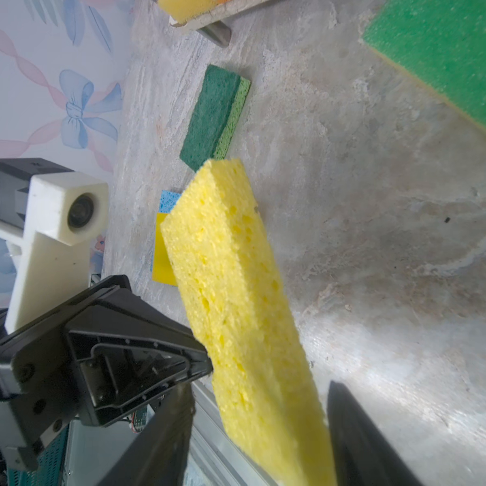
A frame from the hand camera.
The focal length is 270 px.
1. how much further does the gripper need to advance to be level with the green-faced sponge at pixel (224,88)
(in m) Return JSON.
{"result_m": 0.289}
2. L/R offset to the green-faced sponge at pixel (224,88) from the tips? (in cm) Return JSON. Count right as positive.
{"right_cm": -3.5}
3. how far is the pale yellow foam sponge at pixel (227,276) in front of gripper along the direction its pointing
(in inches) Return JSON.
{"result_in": 1.4}
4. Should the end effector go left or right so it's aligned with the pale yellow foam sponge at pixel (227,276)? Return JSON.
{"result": "left"}
